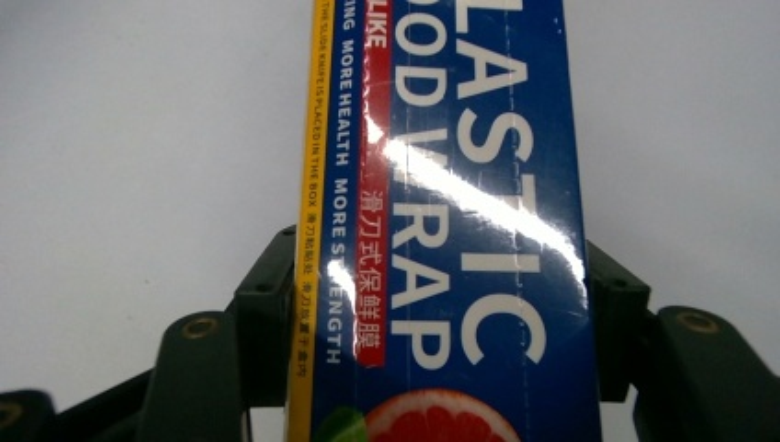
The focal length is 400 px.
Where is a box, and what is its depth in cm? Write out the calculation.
Position in the image: (442, 354)
Edge pixels: (300, 221), (580, 221)
Size in the image = 580 - 300 = 280 px
Actual size ≈ 4.4 cm
Distance from the camera = focal length × actual size / size in the image = 400 × 4.4 / 280 = 6.3 cm
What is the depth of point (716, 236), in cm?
15.1
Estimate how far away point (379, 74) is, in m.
0.067
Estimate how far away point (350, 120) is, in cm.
6.6
